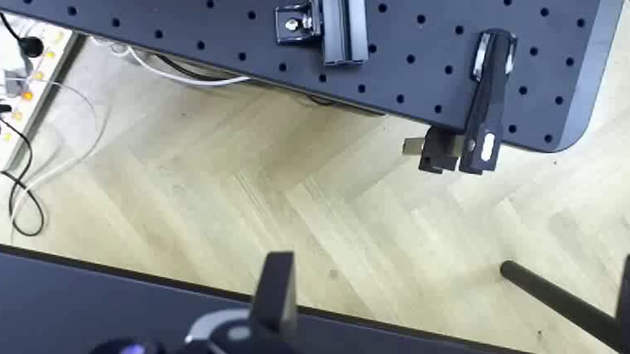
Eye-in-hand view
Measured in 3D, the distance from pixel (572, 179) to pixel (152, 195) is 0.90 m.
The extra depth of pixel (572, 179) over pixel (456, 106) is 0.83 m.
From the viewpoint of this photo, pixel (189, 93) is 1.25 m away.
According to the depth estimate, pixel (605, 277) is 1.31 m from the camera.
